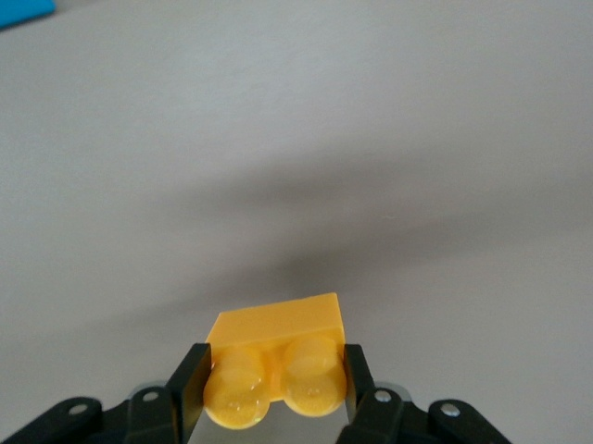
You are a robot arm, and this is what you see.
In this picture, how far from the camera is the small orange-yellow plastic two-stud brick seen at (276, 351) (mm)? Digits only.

156

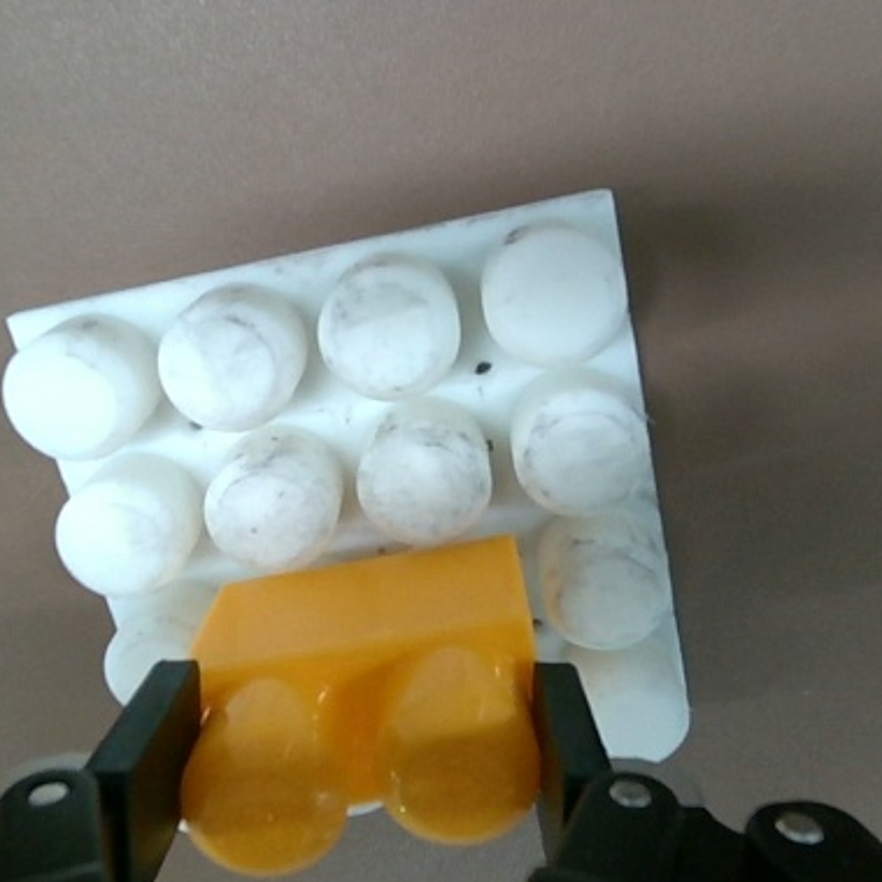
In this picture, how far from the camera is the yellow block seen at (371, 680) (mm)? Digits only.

155

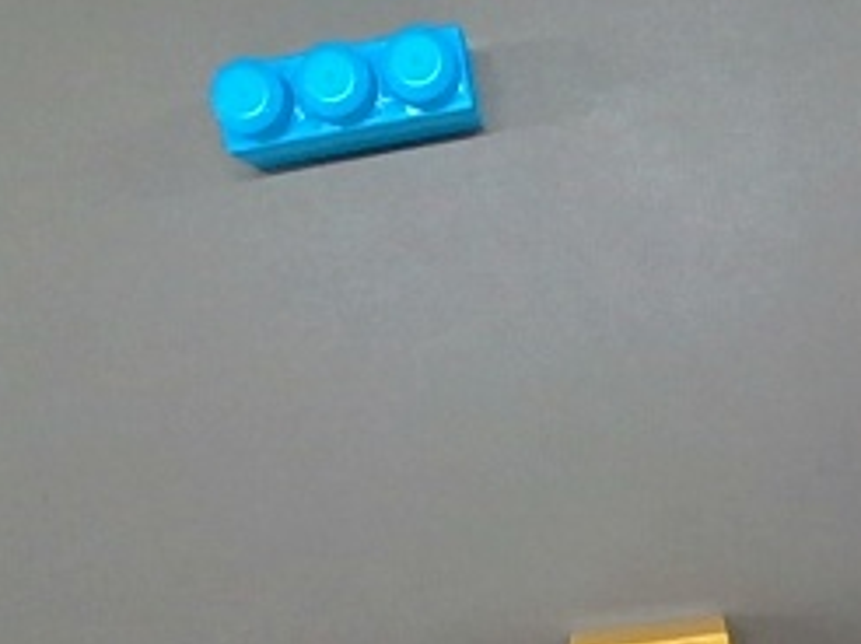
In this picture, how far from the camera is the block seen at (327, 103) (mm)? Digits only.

493

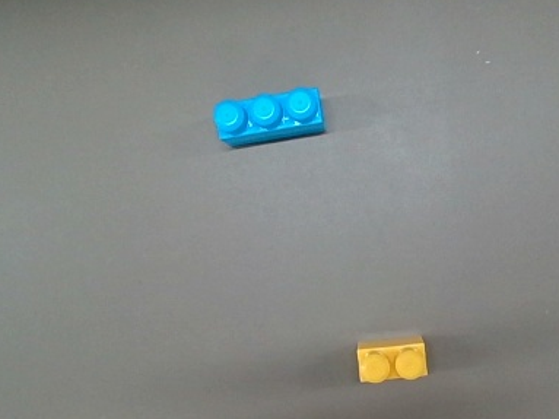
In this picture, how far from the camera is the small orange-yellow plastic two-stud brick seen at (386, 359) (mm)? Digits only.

506

